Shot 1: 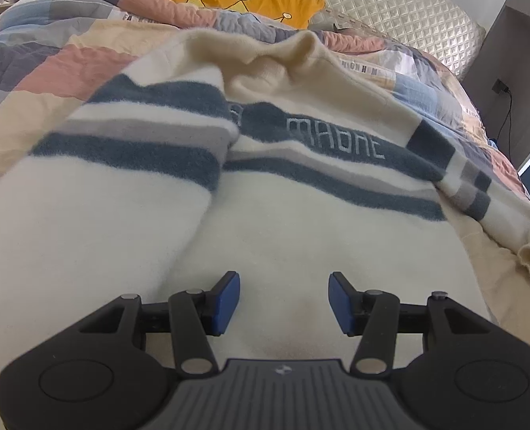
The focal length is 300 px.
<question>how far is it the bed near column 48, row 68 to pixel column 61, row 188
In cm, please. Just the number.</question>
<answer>33.4</answer>
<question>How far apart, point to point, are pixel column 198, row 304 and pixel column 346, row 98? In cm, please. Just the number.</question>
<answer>47.2</answer>
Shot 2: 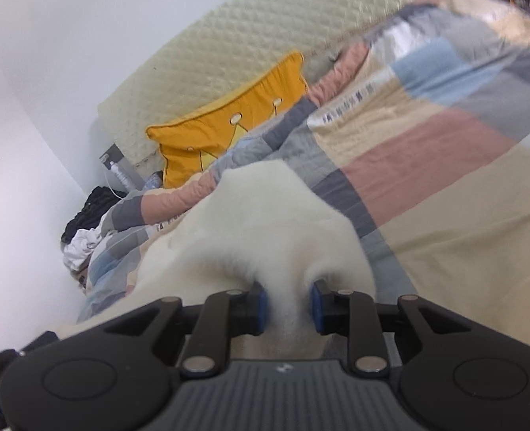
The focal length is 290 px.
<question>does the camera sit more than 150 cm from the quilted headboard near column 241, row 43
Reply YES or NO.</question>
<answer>NO</answer>
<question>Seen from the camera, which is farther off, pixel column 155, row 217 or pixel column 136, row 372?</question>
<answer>pixel column 155, row 217</answer>
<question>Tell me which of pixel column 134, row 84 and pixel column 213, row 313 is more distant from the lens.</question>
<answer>pixel column 134, row 84</answer>
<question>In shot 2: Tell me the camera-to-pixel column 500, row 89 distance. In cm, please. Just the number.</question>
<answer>36.4</answer>
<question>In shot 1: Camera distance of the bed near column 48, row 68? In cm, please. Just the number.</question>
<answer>32.4</answer>
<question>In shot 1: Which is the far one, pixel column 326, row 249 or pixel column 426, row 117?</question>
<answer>pixel column 426, row 117</answer>
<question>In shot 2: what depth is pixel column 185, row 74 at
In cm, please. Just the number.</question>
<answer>105.4</answer>
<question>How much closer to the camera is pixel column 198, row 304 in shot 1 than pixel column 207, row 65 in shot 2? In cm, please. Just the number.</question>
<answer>92.5</answer>
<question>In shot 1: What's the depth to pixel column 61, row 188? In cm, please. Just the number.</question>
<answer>16.0</answer>
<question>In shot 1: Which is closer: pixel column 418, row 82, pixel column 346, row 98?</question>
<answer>pixel column 346, row 98</answer>
